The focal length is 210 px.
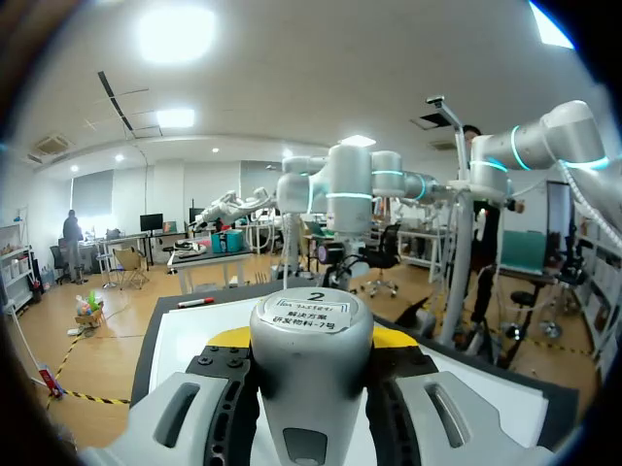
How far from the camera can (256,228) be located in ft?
15.364

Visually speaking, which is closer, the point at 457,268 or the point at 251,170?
the point at 457,268

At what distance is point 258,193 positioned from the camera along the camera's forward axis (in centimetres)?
161.5

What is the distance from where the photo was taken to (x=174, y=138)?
2.780 metres

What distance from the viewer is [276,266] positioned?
8.715 feet

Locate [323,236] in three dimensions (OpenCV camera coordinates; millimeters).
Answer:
(94, -54, 2705)

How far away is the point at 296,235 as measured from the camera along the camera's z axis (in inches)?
100.63

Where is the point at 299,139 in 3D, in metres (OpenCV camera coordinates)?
(-0.340, -2.137, 3.961)

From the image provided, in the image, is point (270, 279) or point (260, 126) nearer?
point (270, 279)

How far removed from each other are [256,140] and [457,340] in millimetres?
4346

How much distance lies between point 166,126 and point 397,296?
441.2 centimetres

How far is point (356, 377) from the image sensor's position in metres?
0.068

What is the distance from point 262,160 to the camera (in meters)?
4.923

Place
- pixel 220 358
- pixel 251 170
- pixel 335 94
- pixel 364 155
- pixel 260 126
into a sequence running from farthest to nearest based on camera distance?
pixel 251 170 > pixel 260 126 > pixel 335 94 > pixel 364 155 > pixel 220 358

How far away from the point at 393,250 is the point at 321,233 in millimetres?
993

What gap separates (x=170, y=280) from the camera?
2952mm

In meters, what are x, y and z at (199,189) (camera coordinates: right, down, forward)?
(-2.785, -1.218, 4.269)

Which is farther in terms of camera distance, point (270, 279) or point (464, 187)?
point (270, 279)

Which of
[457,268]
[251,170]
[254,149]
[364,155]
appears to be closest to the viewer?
[364,155]

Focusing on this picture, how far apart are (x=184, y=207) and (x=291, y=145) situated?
2.883 m

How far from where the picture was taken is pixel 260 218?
184.13 inches

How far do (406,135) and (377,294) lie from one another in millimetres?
3096

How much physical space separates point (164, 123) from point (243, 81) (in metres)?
1.558
